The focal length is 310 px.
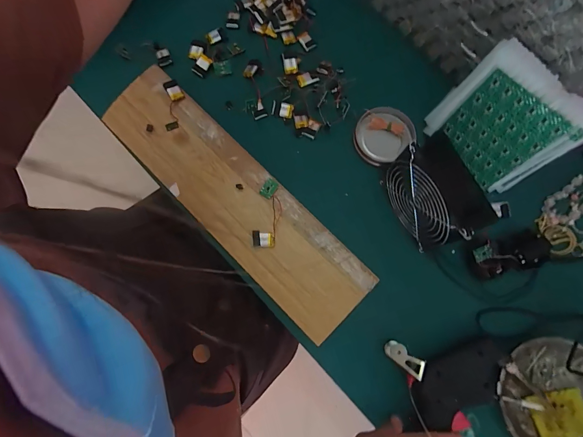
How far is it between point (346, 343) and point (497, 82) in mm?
375

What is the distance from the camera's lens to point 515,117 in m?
0.387

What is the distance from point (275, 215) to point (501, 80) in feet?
1.060

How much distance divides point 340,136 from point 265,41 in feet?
0.673

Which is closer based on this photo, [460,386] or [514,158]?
[460,386]

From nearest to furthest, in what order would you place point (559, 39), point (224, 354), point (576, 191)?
1. point (224, 354)
2. point (559, 39)
3. point (576, 191)

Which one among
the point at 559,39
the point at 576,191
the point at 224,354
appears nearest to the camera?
the point at 224,354

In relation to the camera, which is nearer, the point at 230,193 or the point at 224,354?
the point at 224,354

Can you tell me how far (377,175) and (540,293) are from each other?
0.881 feet

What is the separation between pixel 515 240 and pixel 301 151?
0.324 meters

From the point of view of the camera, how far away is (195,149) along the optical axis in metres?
0.461

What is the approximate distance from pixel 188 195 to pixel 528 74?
1.486ft

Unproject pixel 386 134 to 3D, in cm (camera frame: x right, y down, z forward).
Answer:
(14.5, -12.8, 47.8)

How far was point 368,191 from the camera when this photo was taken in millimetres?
451

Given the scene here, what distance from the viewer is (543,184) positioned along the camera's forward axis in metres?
0.453

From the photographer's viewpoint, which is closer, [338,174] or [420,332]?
[420,332]

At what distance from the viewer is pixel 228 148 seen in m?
0.459

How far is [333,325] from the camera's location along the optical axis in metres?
0.408

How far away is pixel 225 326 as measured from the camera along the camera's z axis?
329 mm

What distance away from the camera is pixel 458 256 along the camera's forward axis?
43.6cm

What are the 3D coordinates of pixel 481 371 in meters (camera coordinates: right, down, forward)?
(0.225, 0.180, 0.371)

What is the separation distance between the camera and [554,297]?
16.48 inches

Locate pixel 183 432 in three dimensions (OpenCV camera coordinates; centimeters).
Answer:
(-8.2, 16.2, 23.8)
